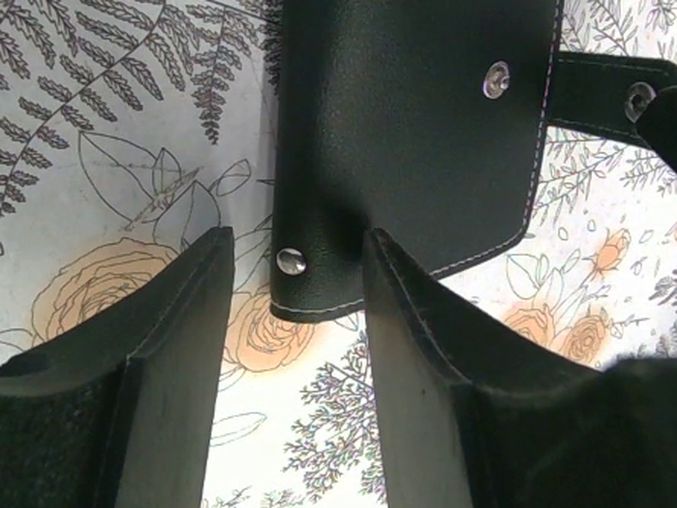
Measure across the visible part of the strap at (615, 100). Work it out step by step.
True span ≈ 2.0 cm
Edges: (609, 139), (623, 57)
Span in the image = sqrt((623 - 609)^2 + (139 - 57)^2) = 83 px
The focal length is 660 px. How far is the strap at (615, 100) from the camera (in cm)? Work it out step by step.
Depth = focal length * true span / span in the image = 660 * 2.0 / 83 = 15.9 cm
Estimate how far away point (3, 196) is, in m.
0.123
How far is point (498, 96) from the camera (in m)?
0.159
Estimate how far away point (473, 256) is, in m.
0.176
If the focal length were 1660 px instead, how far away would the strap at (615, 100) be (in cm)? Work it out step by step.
Depth = focal length * true span / span in the image = 1660 * 2.0 / 83 = 40.0 cm
